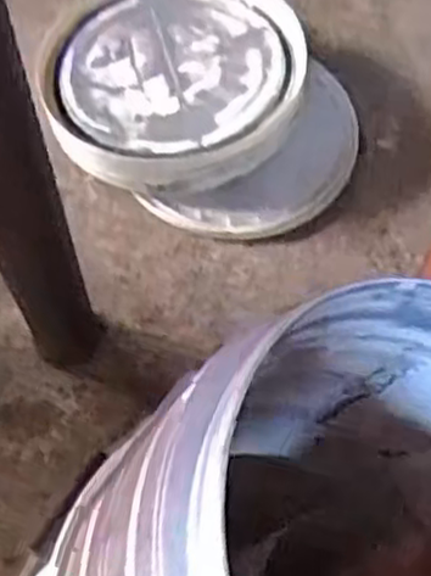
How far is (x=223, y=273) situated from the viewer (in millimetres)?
997

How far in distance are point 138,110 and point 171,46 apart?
0.14 meters

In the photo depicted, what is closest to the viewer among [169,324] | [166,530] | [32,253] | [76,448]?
[166,530]

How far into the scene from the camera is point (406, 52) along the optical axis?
3.989 feet

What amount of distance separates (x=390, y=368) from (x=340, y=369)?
0.095 feet

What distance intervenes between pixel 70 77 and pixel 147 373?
15.52 inches

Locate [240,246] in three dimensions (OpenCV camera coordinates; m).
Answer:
(0.029, -0.047, 1.015)

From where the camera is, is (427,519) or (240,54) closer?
(427,519)

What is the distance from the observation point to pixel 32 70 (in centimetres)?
109.8

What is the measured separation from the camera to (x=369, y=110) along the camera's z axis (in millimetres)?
1141

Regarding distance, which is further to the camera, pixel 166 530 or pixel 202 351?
pixel 202 351

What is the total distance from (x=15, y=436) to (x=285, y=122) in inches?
18.06

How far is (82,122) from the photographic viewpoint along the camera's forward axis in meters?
1.04

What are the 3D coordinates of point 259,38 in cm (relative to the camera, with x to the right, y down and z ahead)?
(5.6, -30.9, 111.1)

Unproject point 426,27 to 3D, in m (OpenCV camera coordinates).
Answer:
(0.296, -0.361, 1.246)

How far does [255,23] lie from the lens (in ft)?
3.69

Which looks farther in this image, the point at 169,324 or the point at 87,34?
the point at 87,34

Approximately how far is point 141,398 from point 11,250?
0.27m

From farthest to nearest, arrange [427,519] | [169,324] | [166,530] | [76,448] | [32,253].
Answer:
[169,324]
[76,448]
[32,253]
[427,519]
[166,530]

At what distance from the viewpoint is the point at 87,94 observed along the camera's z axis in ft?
3.47

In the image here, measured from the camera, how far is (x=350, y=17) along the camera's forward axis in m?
1.23

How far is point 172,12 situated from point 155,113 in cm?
20.3

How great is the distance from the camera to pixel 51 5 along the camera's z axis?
1259 millimetres
